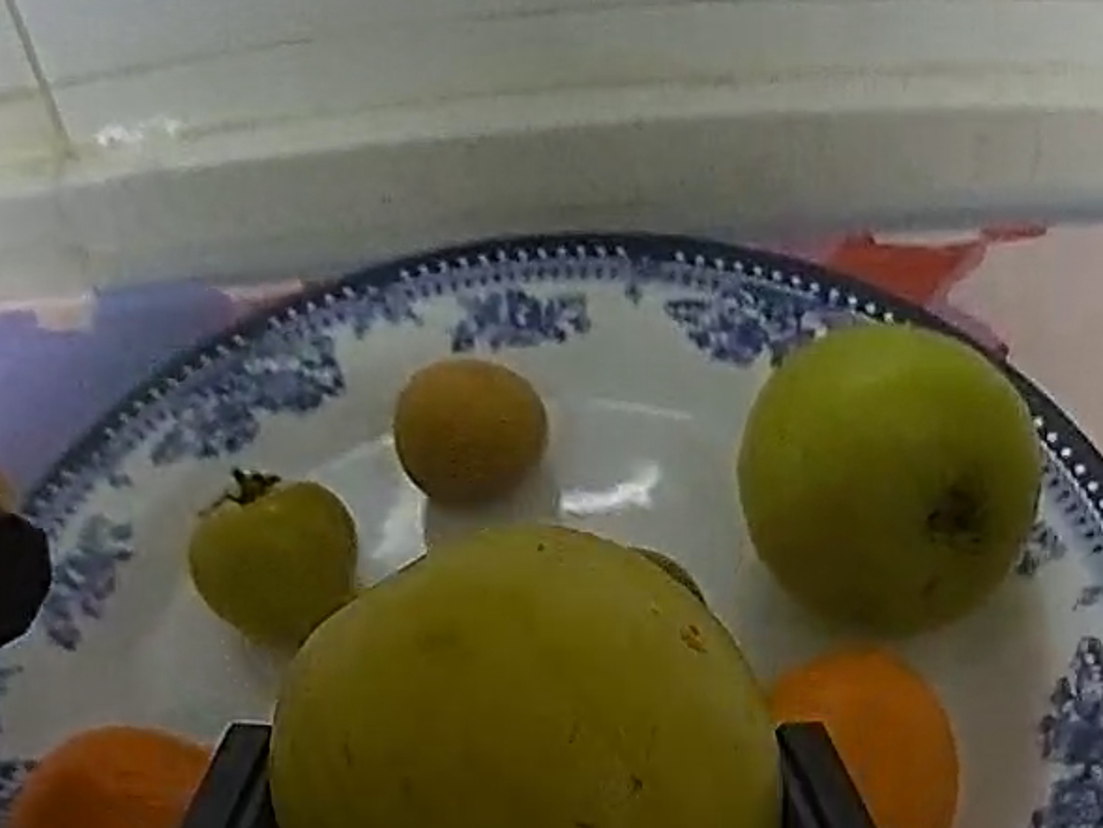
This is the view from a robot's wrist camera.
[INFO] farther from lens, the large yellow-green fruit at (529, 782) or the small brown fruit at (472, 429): the small brown fruit
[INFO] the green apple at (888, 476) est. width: 0.05 metres
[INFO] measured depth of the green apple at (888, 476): 0.16 metres
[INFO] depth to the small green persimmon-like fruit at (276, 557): 0.19 metres
